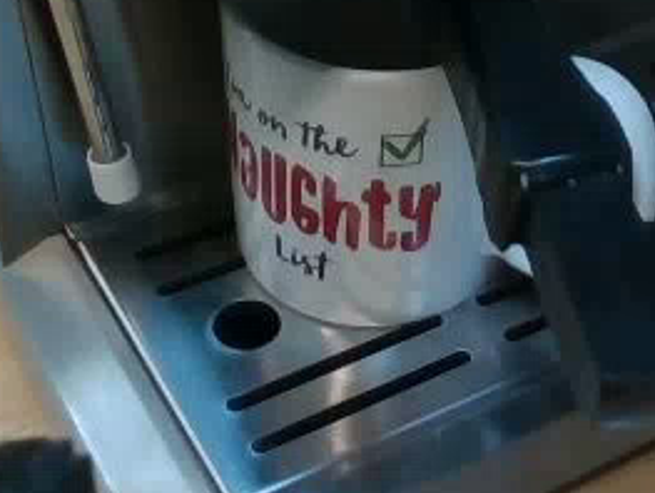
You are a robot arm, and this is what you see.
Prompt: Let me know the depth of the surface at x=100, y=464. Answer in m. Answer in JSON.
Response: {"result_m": 0.404}

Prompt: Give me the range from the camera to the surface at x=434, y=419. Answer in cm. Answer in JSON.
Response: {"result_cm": 40.6}

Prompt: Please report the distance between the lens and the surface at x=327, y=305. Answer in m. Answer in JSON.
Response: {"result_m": 0.422}

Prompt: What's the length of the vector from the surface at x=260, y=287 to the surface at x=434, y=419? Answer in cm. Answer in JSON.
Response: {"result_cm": 6.7}

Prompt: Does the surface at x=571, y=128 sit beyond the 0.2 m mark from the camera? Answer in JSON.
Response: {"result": true}

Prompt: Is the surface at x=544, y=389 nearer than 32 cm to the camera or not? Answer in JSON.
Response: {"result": false}

